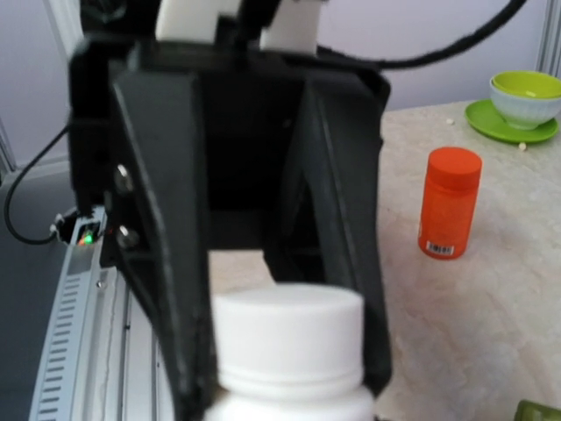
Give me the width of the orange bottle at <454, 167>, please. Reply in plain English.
Roughly 0.050 m.
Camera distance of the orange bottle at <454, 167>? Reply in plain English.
The camera is 0.391 m from the orange bottle at <454, 167>.
